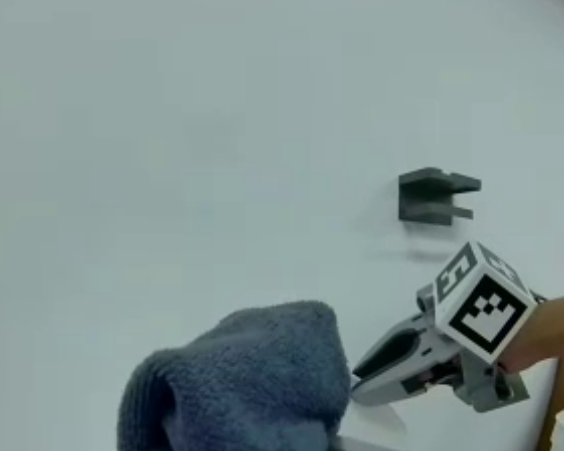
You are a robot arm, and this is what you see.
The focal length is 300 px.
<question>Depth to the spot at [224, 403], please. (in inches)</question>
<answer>2.7 in.</answer>
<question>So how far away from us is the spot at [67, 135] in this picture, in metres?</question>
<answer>The depth is 0.463 m.</answer>
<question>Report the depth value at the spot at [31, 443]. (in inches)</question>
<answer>Estimated at 14.8 in.</answer>
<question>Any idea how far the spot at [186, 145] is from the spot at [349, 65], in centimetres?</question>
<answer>About 39.6 cm.</answer>
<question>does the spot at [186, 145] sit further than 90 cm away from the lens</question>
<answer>Nope.</answer>
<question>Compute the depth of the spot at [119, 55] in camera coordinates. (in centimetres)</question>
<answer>That's 50.2 cm.</answer>
